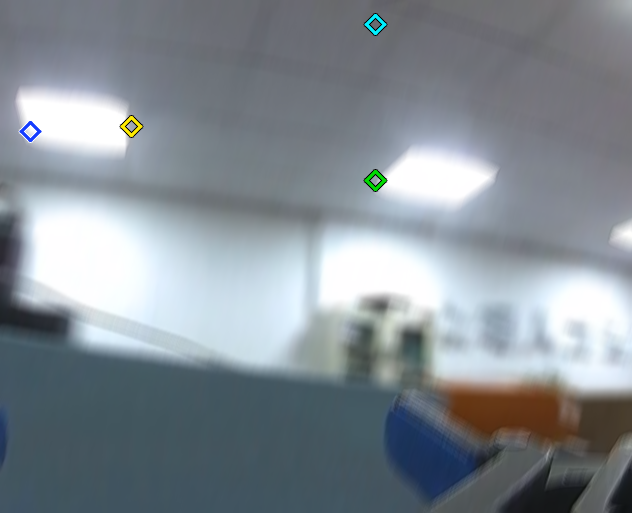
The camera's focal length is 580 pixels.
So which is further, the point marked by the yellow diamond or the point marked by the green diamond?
the point marked by the green diamond
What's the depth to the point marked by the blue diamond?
3.29 m
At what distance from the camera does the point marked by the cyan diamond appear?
2.46 m
